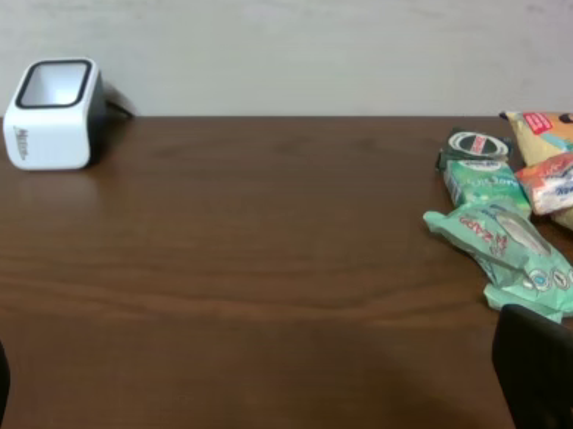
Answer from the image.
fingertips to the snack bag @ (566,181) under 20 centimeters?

No

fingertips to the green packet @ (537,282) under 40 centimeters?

Yes

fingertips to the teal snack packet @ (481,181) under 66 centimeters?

Yes

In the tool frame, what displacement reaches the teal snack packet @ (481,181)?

Right: 21.1 centimeters, down: 9.6 centimeters, forward: 30.9 centimeters

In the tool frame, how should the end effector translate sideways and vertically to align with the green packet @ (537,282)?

Right: 19.1 centimeters, down: 11.0 centimeters

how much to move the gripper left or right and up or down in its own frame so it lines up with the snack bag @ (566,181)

Right: 25.6 centimeters, down: 7.8 centimeters

